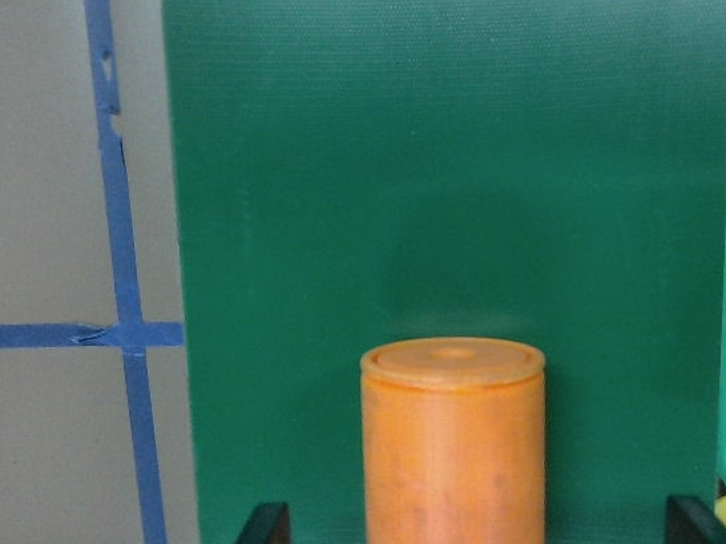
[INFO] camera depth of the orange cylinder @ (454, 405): 13.2 centimeters
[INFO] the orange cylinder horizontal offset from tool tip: Left by 0.6 centimeters
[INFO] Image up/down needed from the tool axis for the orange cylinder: Up
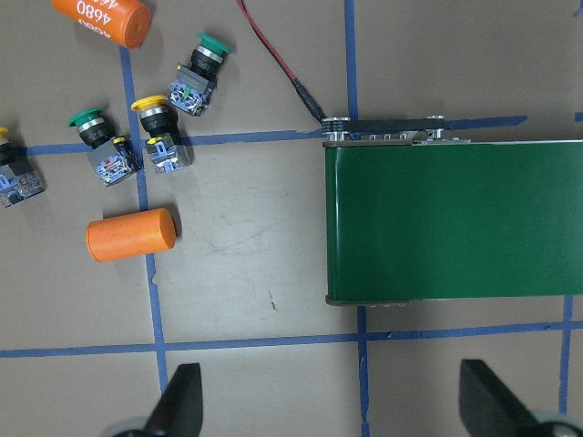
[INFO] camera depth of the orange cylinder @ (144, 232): 43.6 centimeters
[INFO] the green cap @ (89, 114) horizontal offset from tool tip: Left by 22.3 centimeters
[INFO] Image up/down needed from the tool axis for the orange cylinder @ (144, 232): Up
